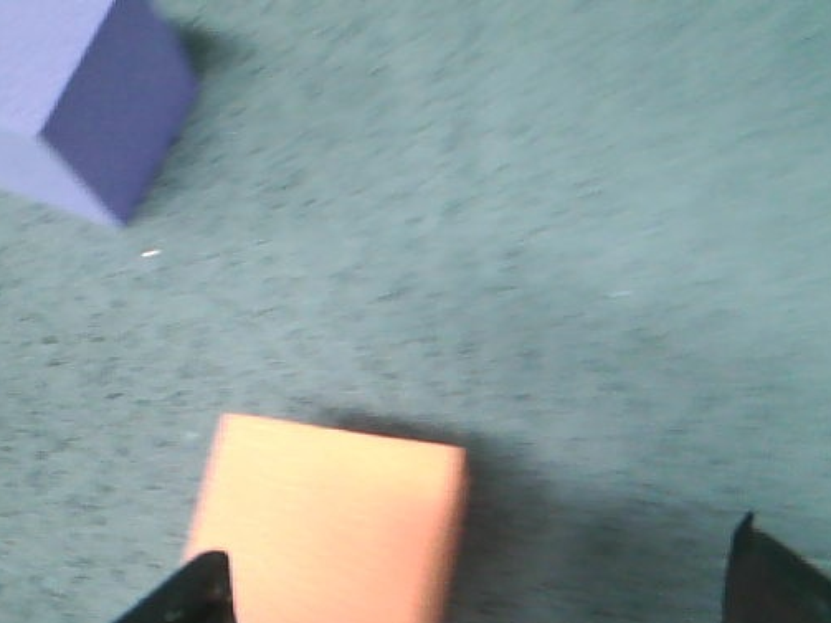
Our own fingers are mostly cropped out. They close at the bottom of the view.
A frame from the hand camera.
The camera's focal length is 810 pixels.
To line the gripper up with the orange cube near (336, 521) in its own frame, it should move 3.3 centimeters to the left and 2.7 centimeters down.
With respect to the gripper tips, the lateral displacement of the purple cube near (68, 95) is 11.4 centimeters to the left.
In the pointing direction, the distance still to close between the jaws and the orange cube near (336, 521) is 6.8 centimeters.
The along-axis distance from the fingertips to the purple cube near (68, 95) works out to 14.7 centimeters.
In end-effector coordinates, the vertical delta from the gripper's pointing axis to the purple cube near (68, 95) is 6.5 centimeters up.
